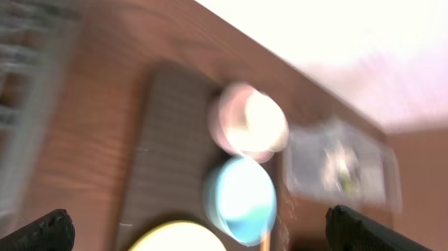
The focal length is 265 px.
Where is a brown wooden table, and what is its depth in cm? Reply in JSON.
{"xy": [113, 47], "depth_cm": 34.9}
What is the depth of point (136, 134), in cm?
34.7
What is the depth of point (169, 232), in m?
0.345
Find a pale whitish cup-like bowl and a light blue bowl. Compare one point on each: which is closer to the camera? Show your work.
Pale whitish cup-like bowl: pixel (250, 122), depth ~ 36.6 cm
Light blue bowl: pixel (242, 196), depth ~ 42.9 cm
Compare the depths: 36.6 < 42.9
Closer to the camera: pale whitish cup-like bowl
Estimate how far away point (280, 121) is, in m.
0.401
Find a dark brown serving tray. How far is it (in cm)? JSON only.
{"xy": [170, 145], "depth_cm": 37.4}
